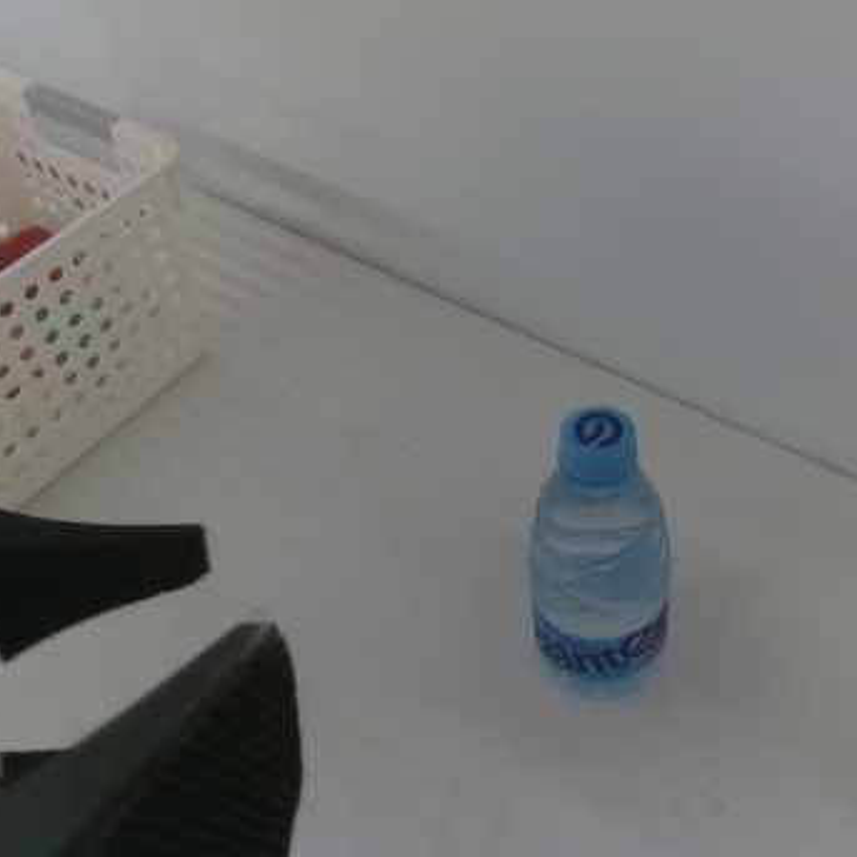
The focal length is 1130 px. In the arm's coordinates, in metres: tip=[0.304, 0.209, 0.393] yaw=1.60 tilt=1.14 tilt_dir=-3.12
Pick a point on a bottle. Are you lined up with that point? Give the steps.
Bottle: pixel (600, 558)
Where the gripper would land, going straight down: below the picture
Error right in the picture ≈ 0.002 m
Error up in the picture ≈ 0.223 m
Picture right, in the arm's axes = (cos(yaw), sin(yaw)) = (cos(1.60), sin(1.60)) = (-0.029, 1.000)
Picture up, in the arm's axes = (-sin(yaw), cos(yaw)) = (-1.000, -0.029)
Move = error right * picture right + error up * picture up = 0.002 * (-0.029, 1.000) + 0.223 * (-1.000, -0.029) = (-0.223, -0.004) m
New position = tip + move = (0.304, 0.209) + (-0.223, -0.004) = (0.081, 0.205) m
Length of the move = sqrt((-0.223)^2 + (-0.004)^2) = 0.223 m
Lined up (within 0.02 m)? 0.223 >= 0.02, so no
